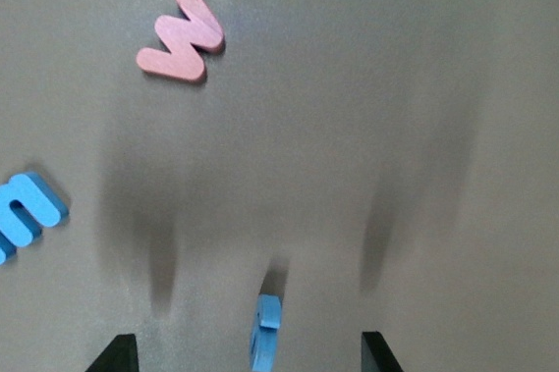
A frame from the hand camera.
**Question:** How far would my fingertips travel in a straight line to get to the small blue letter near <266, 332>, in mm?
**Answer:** I'd put it at 13 mm.

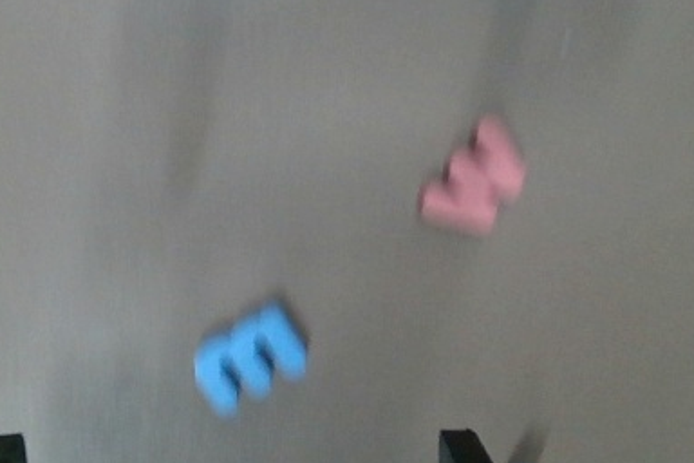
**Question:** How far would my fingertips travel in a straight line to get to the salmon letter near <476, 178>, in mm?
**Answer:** I'd put it at 118 mm.

